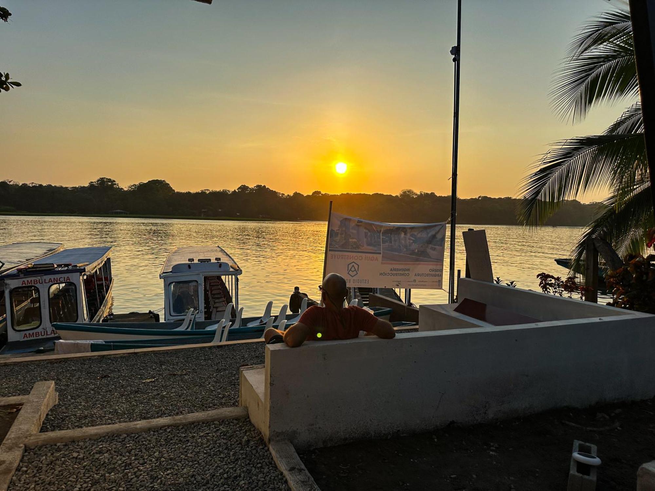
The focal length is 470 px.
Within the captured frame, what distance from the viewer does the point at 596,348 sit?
16.1ft

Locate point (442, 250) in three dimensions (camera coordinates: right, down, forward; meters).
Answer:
(3.07, 0.14, 12.70)

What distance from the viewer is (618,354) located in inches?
198

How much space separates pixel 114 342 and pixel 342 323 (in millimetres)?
6791

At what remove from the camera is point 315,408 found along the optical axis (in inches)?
157

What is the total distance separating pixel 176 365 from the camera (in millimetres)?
7062

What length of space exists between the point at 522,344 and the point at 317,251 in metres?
63.2

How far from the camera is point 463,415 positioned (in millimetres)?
4438

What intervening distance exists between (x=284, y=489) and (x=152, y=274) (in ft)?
122

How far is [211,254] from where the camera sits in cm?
1606

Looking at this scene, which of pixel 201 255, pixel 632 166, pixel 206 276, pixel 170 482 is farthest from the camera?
pixel 201 255

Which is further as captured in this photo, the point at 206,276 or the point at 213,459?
the point at 206,276

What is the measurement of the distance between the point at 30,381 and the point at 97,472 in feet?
11.9

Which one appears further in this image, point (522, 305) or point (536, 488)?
point (522, 305)

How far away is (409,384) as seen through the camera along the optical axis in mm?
4219

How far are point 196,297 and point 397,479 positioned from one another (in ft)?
32.6

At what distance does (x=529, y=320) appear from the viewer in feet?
20.3

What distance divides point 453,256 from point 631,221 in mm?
4472

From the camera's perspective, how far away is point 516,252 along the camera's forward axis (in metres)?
66.8

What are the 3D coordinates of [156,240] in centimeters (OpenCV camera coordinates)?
(-2547, -76, 7081)

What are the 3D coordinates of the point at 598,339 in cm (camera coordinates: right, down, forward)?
(282, 98, 493)

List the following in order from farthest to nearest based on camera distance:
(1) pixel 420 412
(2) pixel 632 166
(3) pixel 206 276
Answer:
(3) pixel 206 276, (2) pixel 632 166, (1) pixel 420 412

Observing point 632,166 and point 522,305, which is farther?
point 632,166
